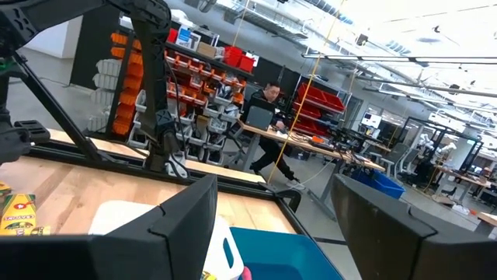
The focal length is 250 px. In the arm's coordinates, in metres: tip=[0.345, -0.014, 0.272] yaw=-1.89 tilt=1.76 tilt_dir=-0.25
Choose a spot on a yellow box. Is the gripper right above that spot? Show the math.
Yellow box: pixel (18, 222)
Spot straight below the gripper: below the picture
Offset right in the picture ≈ -0.280 m
Offset up in the picture ≈ 0.225 m
Picture right, in the arm's axes = (cos(yaw), sin(yaw)) = (cos(-1.89), sin(-1.89)) = (-0.314, -0.949)
Picture up, in the arm's axes = (-sin(yaw), cos(yaw)) = (0.949, -0.314)
Move = offset right × picture right + offset up × picture up = -0.280 × (-0.314, -0.949) + 0.225 × (0.949, -0.314) = (0.301, 0.195) m
Target = tip + move = (0.345, -0.014) + (0.301, 0.195) = (0.646, 0.181) m
Distance to move = √(0.301² + 0.195²) = 0.359 m
Lined up (within 0.02 m)? 0.359 ≥ 0.02, so no
